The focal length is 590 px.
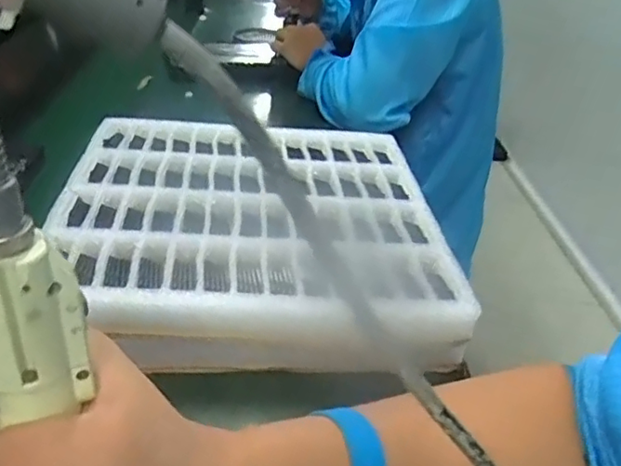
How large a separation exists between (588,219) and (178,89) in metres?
1.83

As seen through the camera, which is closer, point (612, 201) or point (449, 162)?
point (449, 162)

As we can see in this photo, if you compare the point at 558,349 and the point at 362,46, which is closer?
the point at 362,46

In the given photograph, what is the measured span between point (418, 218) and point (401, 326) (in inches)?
5.22

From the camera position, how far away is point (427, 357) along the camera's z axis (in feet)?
1.50

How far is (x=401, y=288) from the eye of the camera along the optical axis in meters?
0.45

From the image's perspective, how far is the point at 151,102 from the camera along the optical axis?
92.3 centimetres

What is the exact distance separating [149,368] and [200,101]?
584mm

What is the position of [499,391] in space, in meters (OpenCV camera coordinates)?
(0.118, 0.099, 0.371)

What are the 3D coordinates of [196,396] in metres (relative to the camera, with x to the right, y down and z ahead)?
(-0.086, 0.124, 0.439)

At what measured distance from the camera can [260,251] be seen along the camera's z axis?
485 mm

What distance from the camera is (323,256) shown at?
0.49m

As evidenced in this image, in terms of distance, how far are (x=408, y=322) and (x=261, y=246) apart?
13.4 centimetres

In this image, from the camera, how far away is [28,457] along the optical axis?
0.20 metres

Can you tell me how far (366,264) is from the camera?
18.87 inches

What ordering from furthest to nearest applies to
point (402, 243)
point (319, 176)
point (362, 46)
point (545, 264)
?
point (545, 264)
point (362, 46)
point (319, 176)
point (402, 243)

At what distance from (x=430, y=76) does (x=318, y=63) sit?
0.17 meters

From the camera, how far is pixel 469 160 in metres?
1.03

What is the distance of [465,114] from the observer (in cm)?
97.1

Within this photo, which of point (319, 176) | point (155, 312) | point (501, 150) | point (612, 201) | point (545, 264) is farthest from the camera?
point (501, 150)

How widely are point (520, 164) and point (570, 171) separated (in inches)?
6.90

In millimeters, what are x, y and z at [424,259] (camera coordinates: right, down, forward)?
(94, 22, 492)

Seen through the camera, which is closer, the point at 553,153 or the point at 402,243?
the point at 402,243
